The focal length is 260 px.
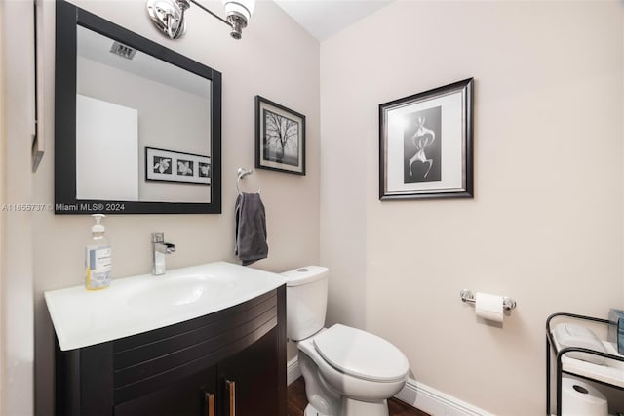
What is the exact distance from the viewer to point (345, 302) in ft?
5.93

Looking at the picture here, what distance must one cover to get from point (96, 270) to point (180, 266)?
332 mm

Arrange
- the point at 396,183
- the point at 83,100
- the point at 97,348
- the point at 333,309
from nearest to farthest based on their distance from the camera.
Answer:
the point at 97,348
the point at 83,100
the point at 396,183
the point at 333,309

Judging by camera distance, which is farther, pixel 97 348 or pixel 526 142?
pixel 526 142

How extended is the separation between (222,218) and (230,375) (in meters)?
0.73

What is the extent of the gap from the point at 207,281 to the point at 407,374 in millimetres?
937

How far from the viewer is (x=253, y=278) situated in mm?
1005

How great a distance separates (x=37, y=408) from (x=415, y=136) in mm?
1911

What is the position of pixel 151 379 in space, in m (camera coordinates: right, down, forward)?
(-0.37, 0.40, 0.60)

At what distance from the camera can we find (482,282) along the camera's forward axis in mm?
1291

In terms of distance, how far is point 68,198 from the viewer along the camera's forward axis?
862 millimetres

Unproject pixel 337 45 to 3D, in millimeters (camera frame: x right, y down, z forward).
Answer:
(184, -1159, 1854)

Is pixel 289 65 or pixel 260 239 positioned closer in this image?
pixel 260 239

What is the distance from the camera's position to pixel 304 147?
178cm

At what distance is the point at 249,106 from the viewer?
1.45 metres

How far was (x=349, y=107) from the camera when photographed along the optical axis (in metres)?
1.79

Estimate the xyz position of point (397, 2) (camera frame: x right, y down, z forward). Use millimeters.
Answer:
(513, -1234, 1562)

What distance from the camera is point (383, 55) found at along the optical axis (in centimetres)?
163

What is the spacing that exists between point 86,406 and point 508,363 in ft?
5.21

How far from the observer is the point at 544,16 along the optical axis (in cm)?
114

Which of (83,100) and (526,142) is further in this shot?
(526,142)

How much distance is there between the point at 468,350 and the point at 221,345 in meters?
1.26

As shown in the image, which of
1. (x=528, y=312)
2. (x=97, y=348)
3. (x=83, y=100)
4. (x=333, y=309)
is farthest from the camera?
(x=333, y=309)
